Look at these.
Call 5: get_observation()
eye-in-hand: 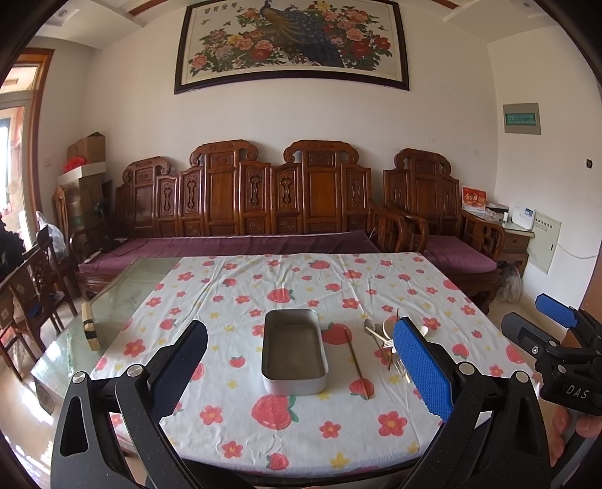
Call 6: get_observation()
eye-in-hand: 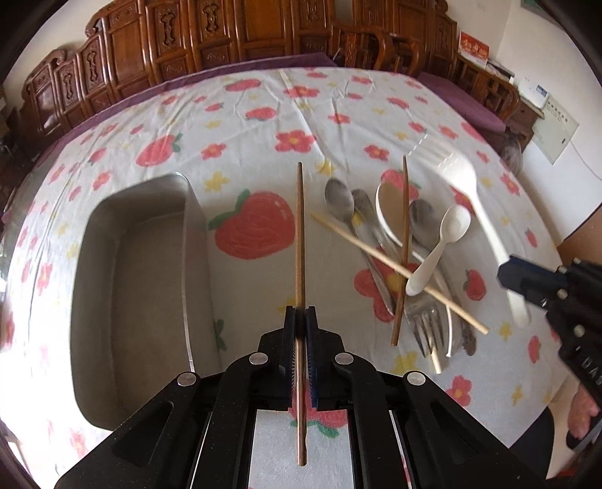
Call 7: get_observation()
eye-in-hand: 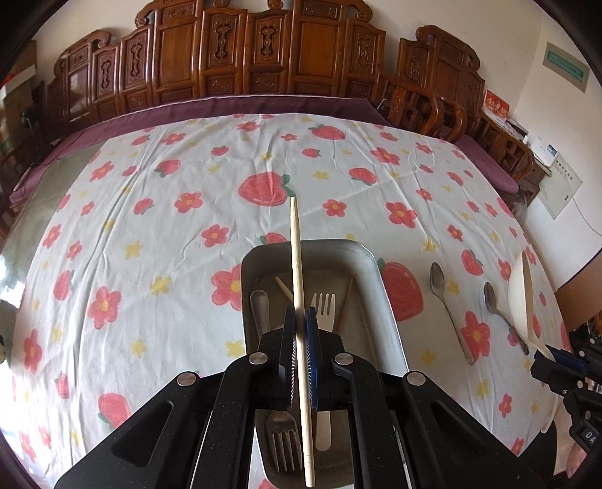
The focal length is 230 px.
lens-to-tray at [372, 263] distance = 20.9 cm
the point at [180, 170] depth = 33.7 cm
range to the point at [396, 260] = 28.0 cm
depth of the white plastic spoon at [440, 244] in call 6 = 19.7 cm
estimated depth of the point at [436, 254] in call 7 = 29.6 cm
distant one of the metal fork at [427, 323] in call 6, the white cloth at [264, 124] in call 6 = the white cloth
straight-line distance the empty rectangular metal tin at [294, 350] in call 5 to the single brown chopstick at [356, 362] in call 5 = 14.0 cm
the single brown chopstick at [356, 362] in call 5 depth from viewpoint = 44.8 cm
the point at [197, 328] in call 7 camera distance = 20.5 cm
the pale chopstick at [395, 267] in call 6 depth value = 17.7 cm
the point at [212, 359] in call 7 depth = 19.0 cm
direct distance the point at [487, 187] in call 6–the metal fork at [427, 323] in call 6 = 26.8 cm
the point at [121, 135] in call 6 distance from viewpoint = 31.9 cm
